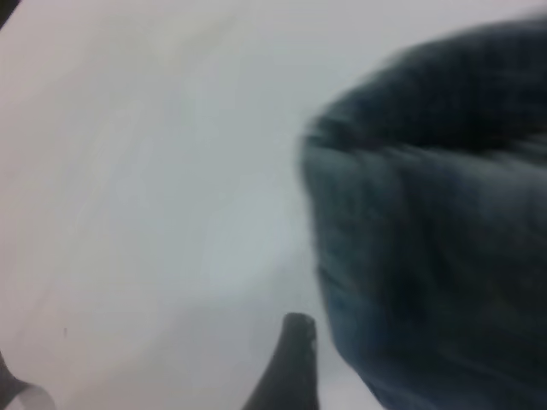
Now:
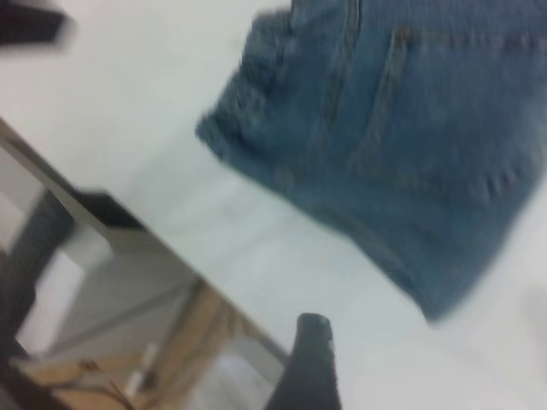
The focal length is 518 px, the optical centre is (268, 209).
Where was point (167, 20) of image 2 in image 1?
[188, 114]
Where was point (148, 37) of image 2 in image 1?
[153, 134]
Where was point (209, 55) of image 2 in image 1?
[246, 177]
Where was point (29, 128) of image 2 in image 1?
out of view
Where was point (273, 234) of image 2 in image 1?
out of view
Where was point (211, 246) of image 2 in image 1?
out of view
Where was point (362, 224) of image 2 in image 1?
out of view
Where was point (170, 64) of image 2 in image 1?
[179, 181]
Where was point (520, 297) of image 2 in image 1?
out of view
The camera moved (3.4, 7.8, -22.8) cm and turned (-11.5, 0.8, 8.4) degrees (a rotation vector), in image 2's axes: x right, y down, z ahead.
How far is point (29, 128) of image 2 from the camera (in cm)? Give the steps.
Same point in image 1: out of view, so can't triangulate
Depth by eye: about 67.1 cm
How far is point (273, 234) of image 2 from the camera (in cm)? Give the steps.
Same point in image 1: out of view, so can't triangulate
Depth by eye: about 46.3 cm
